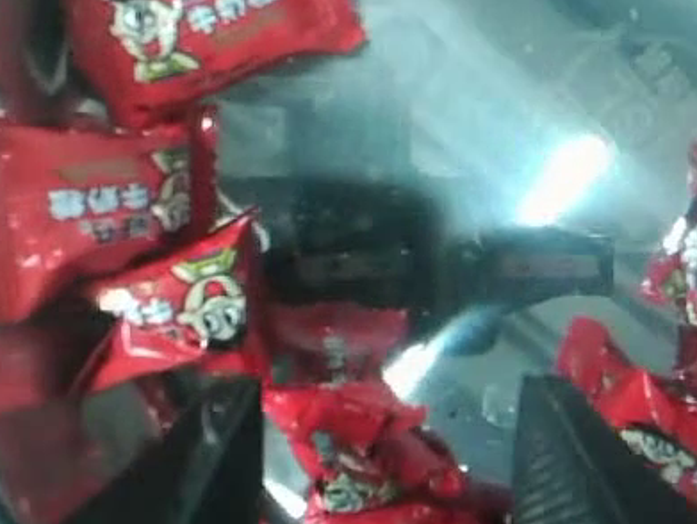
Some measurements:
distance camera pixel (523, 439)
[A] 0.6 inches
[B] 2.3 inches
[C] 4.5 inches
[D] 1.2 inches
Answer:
C
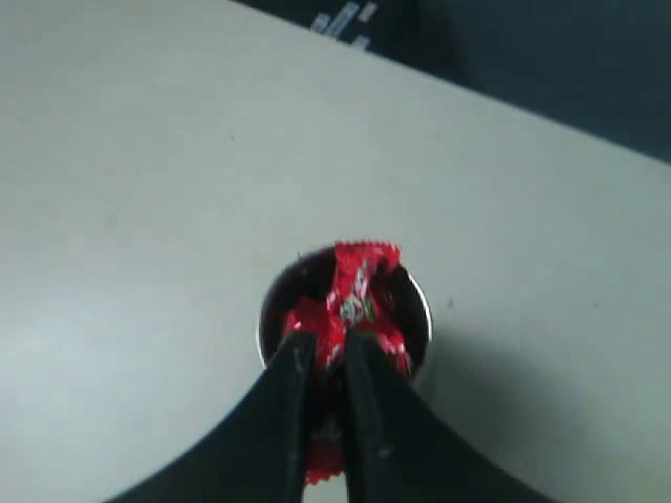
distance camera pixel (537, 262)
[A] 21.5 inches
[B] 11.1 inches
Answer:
B
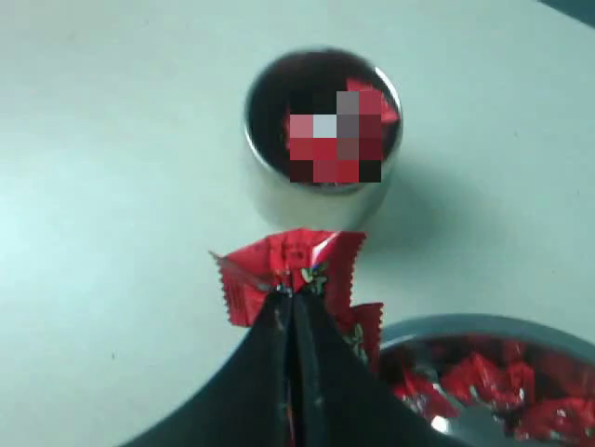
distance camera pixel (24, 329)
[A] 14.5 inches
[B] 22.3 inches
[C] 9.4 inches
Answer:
C
